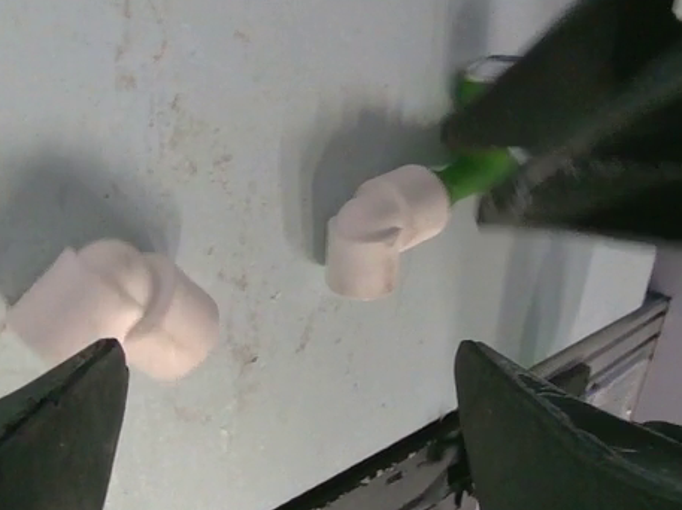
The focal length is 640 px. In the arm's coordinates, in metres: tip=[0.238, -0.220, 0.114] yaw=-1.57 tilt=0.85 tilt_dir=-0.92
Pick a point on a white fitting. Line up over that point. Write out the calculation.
White fitting: pixel (112, 291)
Where the gripper would land: (122, 261)
Gap right in the image ~ -0.006 m
Gap up in the image ~ -0.008 m
Image right, in the arm's axes = (cos(yaw), sin(yaw)) = (cos(-1.57), sin(-1.57)) = (0.001, -1.000)
Image up, in the arm's axes = (-sin(yaw), cos(yaw)) = (1.000, 0.001)
Move = gap right * image right + gap up * image up = -0.006 * (0.001, -1.000) + (-0.008) * (1.000, 0.001) = (-0.008, 0.006) m
Target = tip + move = (0.238, -0.220) + (-0.008, 0.006) = (0.230, -0.214) m
Length of the move = sqrt((-0.008)**2 + 0.006**2) = 0.010 m
Lined up before the move (within 0.02 m)? 0.010 < 0.02, so yes
